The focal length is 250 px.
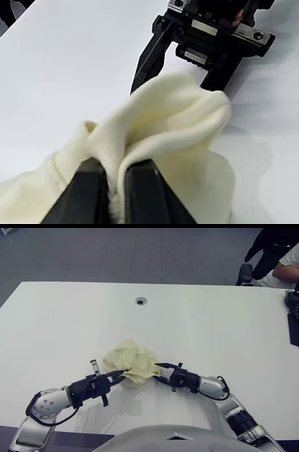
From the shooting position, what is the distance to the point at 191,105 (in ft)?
0.37

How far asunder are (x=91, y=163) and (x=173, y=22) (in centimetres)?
17.2

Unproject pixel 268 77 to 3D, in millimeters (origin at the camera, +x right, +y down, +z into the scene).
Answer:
(99, -27, 223)

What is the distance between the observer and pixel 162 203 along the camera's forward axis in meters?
0.06

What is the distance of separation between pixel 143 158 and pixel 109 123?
1.9 centimetres

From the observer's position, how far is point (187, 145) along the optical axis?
97 mm

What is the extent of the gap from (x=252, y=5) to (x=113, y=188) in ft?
0.68

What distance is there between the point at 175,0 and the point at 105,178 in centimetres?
18.6

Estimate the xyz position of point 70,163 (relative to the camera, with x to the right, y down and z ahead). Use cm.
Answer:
(-3.5, 2.2, 10.8)

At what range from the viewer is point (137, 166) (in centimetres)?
7.4

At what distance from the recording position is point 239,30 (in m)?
0.21

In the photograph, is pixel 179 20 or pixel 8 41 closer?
pixel 179 20

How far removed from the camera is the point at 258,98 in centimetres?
21.1

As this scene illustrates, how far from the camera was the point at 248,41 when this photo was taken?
0.678ft

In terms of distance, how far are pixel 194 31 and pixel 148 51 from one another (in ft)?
0.13

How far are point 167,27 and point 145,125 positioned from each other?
14.5cm

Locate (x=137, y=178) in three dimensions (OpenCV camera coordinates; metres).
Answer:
(-0.003, 0.019, 0.069)

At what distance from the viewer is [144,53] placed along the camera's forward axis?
0.749 ft

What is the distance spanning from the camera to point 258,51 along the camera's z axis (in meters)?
0.21
